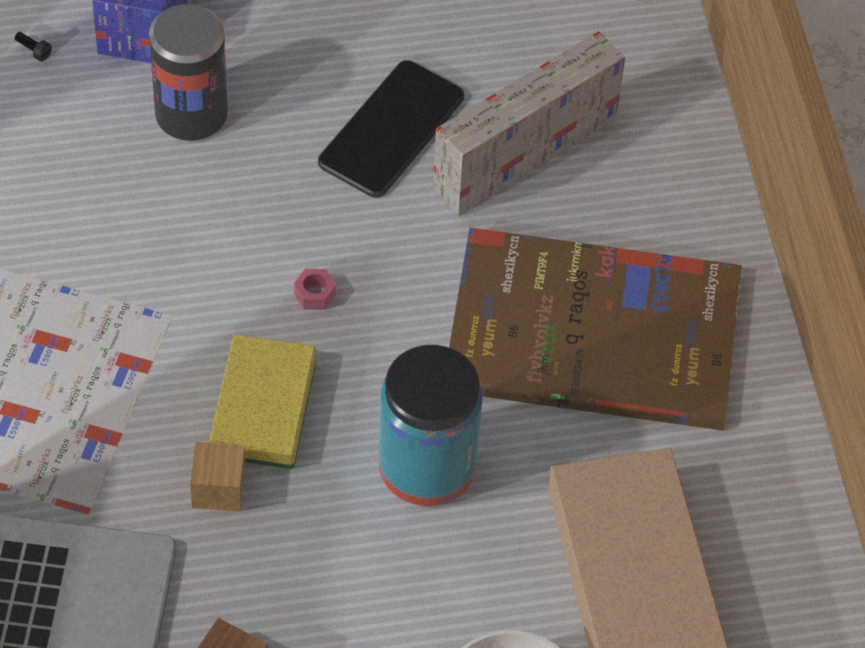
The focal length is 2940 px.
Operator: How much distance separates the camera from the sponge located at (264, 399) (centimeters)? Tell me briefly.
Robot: Around 248 cm.
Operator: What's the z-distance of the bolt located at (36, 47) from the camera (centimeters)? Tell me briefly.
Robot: 270 cm or so.
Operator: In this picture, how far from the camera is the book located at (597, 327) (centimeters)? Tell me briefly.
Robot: About 255 cm from the camera.
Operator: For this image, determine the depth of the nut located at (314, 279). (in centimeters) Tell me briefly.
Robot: Roughly 258 cm from the viewpoint.
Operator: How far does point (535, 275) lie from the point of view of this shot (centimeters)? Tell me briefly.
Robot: Roughly 258 cm from the viewpoint.
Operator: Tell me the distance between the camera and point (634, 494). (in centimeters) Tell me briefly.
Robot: Depth: 243 cm.
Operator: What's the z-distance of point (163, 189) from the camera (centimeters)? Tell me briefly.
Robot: 263 cm or so.
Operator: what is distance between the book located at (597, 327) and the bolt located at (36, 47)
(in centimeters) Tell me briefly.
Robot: Roughly 59 cm in a straight line.
